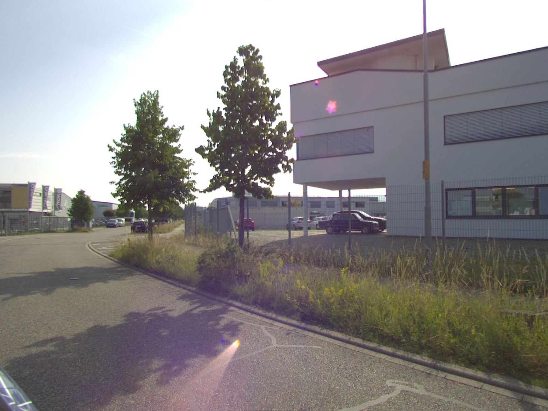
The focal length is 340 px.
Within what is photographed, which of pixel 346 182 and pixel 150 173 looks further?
pixel 346 182

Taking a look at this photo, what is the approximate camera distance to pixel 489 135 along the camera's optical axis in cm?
1761

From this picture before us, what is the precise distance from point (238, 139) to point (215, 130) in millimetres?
521

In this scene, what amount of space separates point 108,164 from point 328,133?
1405cm

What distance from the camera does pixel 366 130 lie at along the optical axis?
20641 millimetres

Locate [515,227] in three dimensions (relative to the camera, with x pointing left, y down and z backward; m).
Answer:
(-11.73, 1.03, -16.88)

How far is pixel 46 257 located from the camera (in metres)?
13.1

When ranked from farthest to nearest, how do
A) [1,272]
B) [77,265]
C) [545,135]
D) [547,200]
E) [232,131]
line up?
[547,200] > [545,135] > [77,265] > [1,272] > [232,131]

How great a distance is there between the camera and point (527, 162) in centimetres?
1667

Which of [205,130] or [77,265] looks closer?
[205,130]

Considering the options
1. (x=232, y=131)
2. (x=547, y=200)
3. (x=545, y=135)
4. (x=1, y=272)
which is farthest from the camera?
(x=547, y=200)

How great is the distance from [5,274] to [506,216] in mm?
20468

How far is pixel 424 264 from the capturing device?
816 centimetres

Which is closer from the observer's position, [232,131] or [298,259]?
[232,131]

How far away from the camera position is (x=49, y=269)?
995 cm

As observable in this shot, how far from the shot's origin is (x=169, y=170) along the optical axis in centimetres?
1208

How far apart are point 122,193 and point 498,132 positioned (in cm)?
1782

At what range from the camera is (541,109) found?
654 inches

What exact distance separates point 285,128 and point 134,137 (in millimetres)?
6288

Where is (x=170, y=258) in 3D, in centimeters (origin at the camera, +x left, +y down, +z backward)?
(284, 141, -934)

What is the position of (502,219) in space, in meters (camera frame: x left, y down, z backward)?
(-11.28, 0.65, -17.14)

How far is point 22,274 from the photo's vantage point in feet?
29.6

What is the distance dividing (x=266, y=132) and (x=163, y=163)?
4.97 metres
